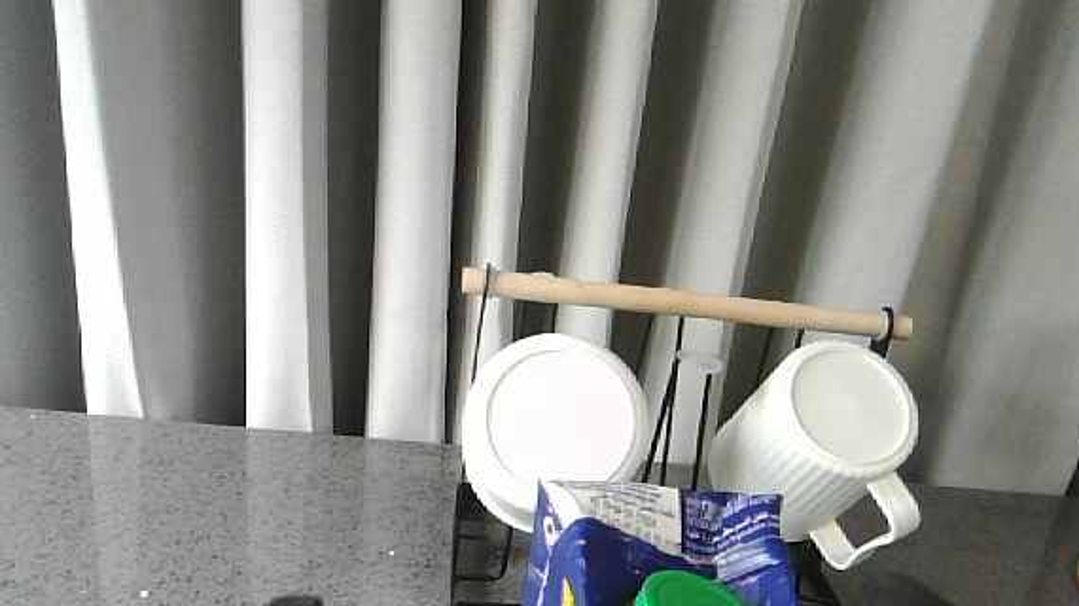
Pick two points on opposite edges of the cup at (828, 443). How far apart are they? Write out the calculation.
Actual size ≈ 9.6 cm
Edges: (756, 391), (917, 509)
Apparent size = sqrt((917 - 756)^2 + (509 - 391)^2) = 200 px
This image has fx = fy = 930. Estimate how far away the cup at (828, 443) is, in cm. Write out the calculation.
Depth = focal length * actual size / apparent size = 930 * 9.6 / 200 = 44.6 cm
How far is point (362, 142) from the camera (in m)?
0.64
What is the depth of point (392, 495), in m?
0.61
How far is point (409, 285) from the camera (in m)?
0.64
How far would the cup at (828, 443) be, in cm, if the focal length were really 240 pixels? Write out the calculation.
Depth = focal length * actual size / apparent size = 240 * 9.6 / 200 = 11.5 cm
